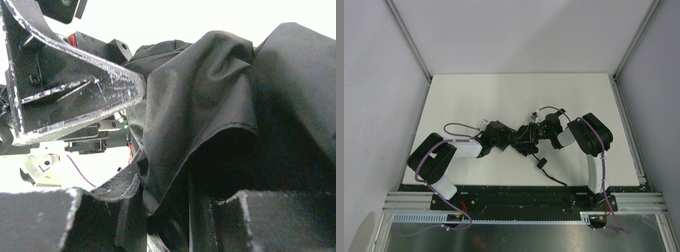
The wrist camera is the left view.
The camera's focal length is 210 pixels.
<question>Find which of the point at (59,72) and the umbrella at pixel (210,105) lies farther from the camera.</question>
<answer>The point at (59,72)</answer>
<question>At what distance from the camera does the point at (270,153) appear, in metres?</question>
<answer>0.104 m</answer>
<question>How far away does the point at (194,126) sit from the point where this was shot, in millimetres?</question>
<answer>98 mm</answer>
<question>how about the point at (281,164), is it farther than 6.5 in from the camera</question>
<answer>Nope</answer>
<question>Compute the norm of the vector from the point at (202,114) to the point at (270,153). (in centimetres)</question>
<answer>4.2 cm</answer>
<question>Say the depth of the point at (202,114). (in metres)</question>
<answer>0.098 m</answer>
